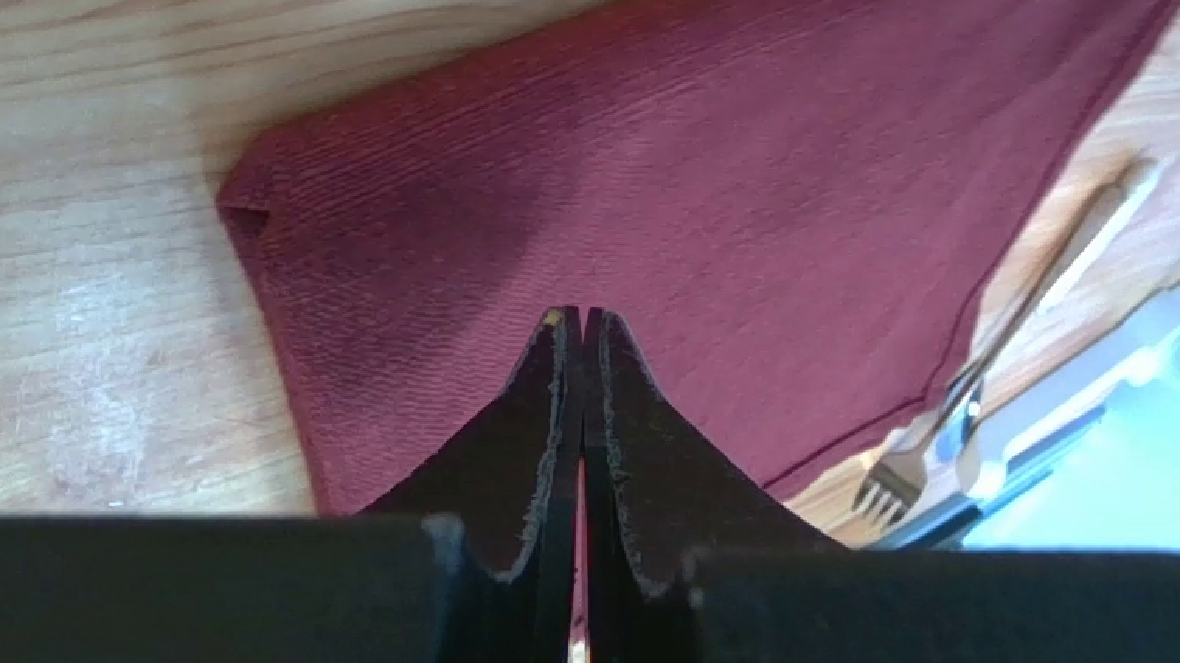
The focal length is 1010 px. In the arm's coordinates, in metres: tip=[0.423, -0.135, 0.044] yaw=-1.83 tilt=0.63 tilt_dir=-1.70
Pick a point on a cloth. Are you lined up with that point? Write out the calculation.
Cloth: pixel (794, 124)
Where the gripper would land if lowered vertically: (489, 224)
Offset right in the image ~ 0.071 m
Offset up in the image ~ -0.015 m, ignoring height (the point only appears above the landing spot because of the viewpoint)
Image right, in the arm's axes = (cos(yaw), sin(yaw)) = (cos(-1.83), sin(-1.83)) = (-0.256, -0.967)
Image up, in the arm's axes = (-sin(yaw), cos(yaw)) = (0.967, -0.256)
Move = offset right * image right + offset up * image up = 0.071 * (-0.256, -0.967) + (-0.015) * (0.967, -0.256) = (-0.033, -0.065) m
New position = tip + move = (0.423, -0.135) + (-0.033, -0.065) = (0.390, -0.200) m
Length of the move = sqrt((-0.033)**2 + (-0.065)**2) = 0.073 m
Lined up (within 0.02 m)? 0.073 >= 0.02, so no
